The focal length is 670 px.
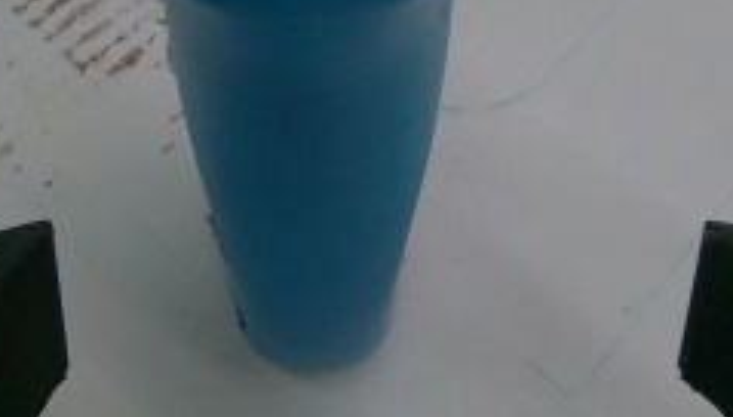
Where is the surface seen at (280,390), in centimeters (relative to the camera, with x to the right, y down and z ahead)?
(-2.5, 5.2, 18.9)

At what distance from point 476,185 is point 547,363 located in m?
0.062

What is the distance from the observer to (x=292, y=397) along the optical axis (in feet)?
0.619

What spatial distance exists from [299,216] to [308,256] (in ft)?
0.045

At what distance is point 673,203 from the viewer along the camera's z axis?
0.228 metres

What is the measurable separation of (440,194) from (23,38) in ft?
0.561

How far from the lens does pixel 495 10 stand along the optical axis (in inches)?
10.52

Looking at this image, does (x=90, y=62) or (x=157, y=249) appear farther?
(x=90, y=62)

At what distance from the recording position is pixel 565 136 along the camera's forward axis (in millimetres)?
239

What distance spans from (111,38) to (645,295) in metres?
0.209

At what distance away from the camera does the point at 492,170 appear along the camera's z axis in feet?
0.756

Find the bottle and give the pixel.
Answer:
[314,148]

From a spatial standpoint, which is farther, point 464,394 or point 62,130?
point 62,130

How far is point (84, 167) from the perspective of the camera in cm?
22.1

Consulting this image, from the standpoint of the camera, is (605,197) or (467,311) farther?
(605,197)

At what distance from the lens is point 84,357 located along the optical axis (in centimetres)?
19.0

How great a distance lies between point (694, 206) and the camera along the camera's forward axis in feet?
0.748

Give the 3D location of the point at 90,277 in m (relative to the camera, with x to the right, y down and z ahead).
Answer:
(-0.087, 0.022, 0.202)
